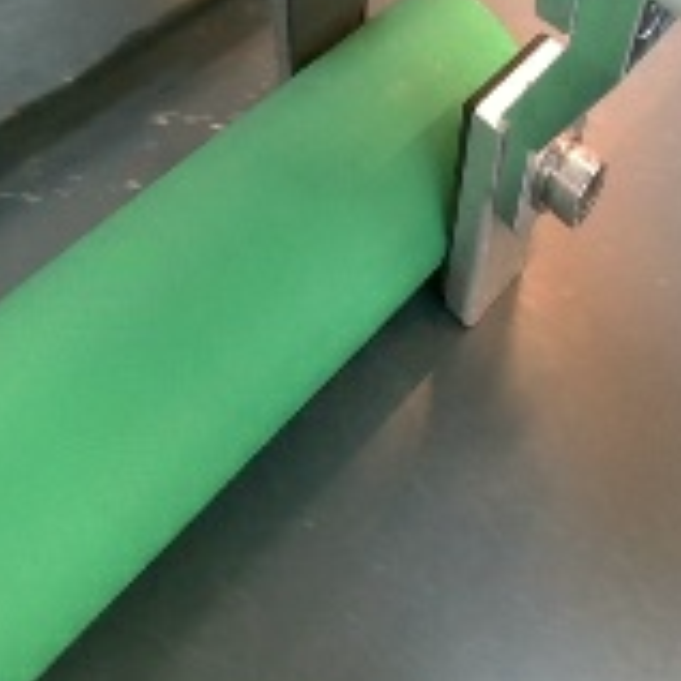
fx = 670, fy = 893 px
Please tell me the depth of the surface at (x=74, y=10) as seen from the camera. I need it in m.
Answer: Around 0.159 meters.
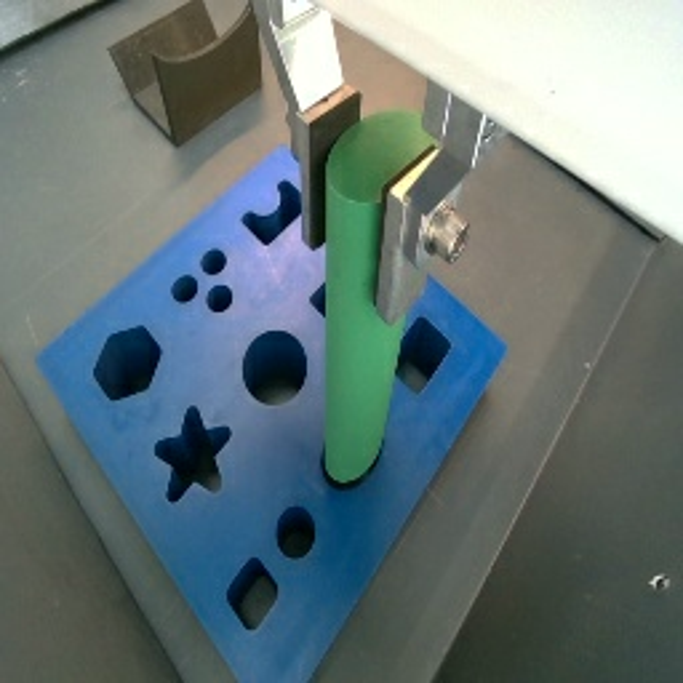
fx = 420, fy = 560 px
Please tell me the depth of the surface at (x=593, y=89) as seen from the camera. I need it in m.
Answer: Around 0.062 meters.
